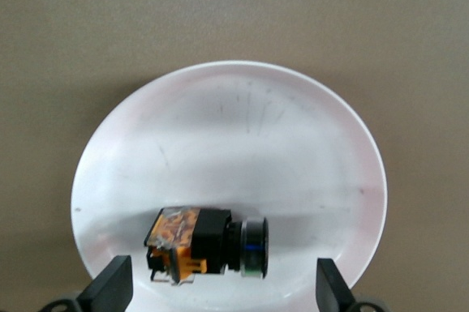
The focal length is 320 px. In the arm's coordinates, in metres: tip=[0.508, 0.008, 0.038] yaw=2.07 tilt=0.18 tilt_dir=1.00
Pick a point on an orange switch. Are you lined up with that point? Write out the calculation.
Orange switch: pixel (208, 242)
Going straight down, the gripper lands at: (226, 255)
Offset right in the picture ≈ -0.010 m
Offset up in the picture ≈ 0.008 m
Picture right, in the arm's axes = (cos(yaw), sin(yaw)) = (cos(2.07), sin(2.07)) = (-0.479, 0.878)
Picture up, in the arm's axes = (-sin(yaw), cos(yaw)) = (-0.878, -0.479)
Move = offset right × picture right + offset up × picture up = -0.010 × (-0.479, 0.878) + 0.008 × (-0.878, -0.479) = (-0.002, -0.013) m
Goal = tip + move = (0.508, 0.008) + (-0.002, -0.013) = (0.506, -0.005) m
Distance to move = √((-0.002)² + (-0.013)²) = 0.013 m
Lined up (within 0.02 m)? 0.013 < 0.02, so yes
